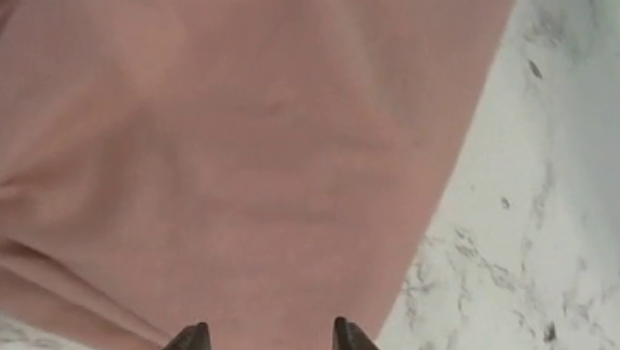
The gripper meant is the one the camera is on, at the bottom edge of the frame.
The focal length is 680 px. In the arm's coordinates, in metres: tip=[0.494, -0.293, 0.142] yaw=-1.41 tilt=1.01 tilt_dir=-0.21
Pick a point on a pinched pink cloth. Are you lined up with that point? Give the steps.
Pinched pink cloth: at (124, 90)
Where the gripper would land if it went straight down: (137, 315)
Gap right in the picture ~ -0.004 m
Gap up in the picture ~ 0.076 m
Picture right, in the arm's axes = (cos(yaw), sin(yaw)) = (cos(-1.41), sin(-1.41)) = (0.160, -0.987)
Picture up, in the arm's axes = (-sin(yaw), cos(yaw)) = (0.987, 0.160)
Move = gap right * picture right + gap up * picture up = -0.004 * (0.160, -0.987) + 0.076 * (0.987, 0.160) = (0.074, 0.016) m
Target = tip + move = (0.494, -0.293) + (0.074, 0.016) = (0.568, -0.277) m
Length of the move = sqrt(0.074**2 + 0.016**2) = 0.076 m
Lined up (within 0.02 m)? 0.076 >= 0.02, so no
